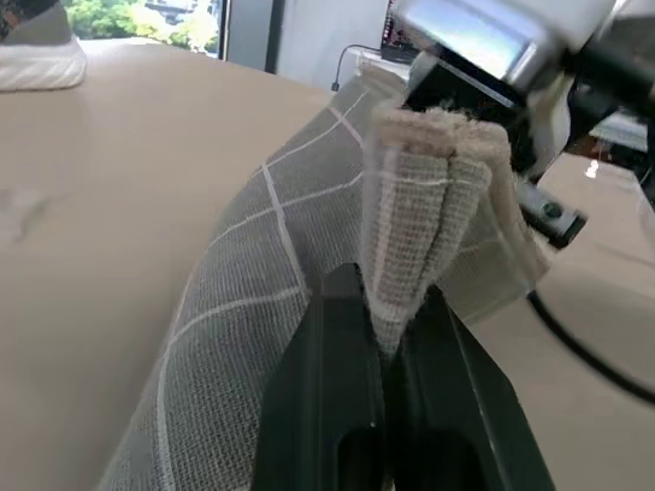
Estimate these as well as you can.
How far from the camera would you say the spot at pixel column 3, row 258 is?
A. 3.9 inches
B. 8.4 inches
B.
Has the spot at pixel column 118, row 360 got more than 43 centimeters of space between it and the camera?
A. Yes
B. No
B.
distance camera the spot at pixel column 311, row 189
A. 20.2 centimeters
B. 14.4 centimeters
B.
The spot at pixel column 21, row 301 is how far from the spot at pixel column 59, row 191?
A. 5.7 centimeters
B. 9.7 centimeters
B.
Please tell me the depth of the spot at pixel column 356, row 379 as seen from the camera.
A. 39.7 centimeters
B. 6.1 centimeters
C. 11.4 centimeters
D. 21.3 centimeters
B.
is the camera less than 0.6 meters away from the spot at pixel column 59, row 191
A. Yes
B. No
A.
